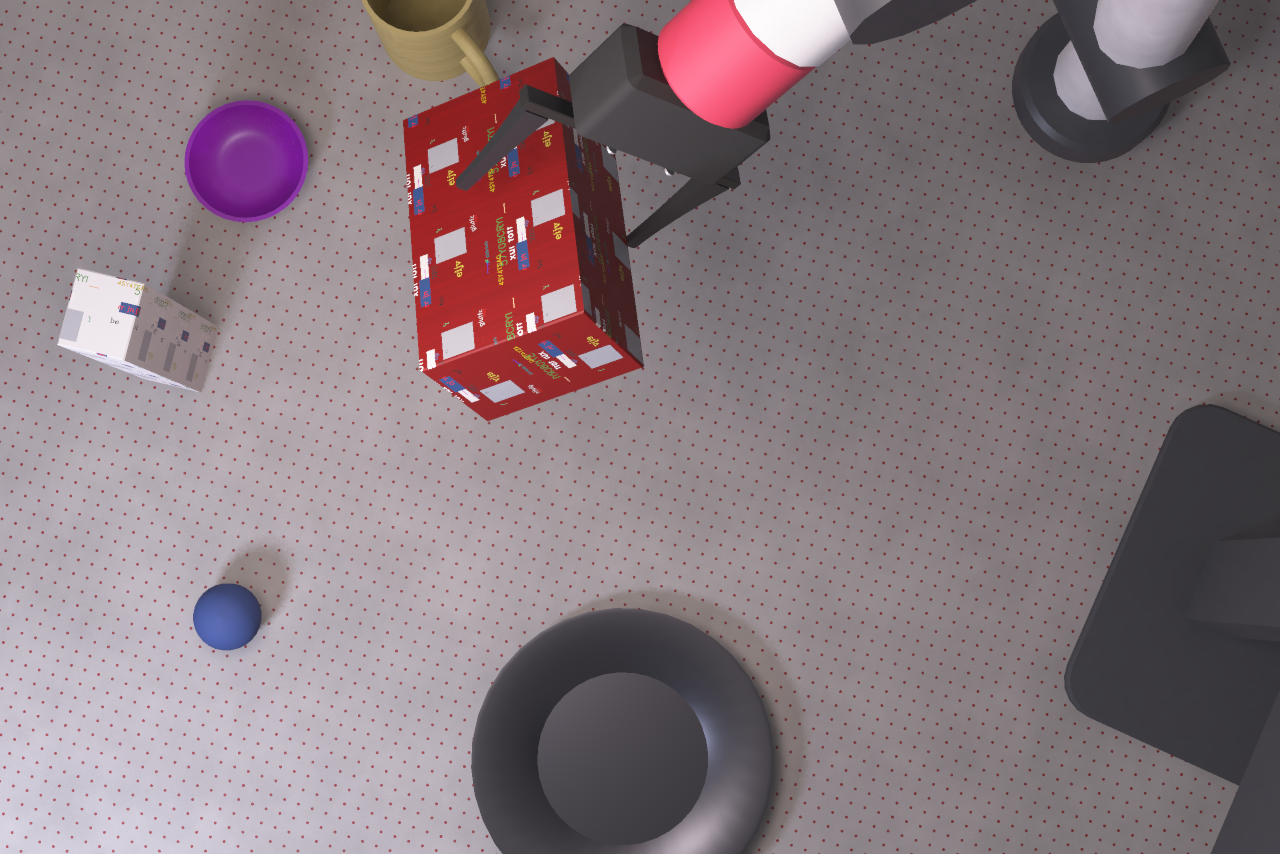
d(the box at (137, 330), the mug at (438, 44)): 0.265 m
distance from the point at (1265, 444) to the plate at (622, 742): 0.459 m
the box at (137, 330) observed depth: 1.030 m
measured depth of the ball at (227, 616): 1.145 m
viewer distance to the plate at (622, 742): 1.177 m
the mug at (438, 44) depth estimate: 1.137 m
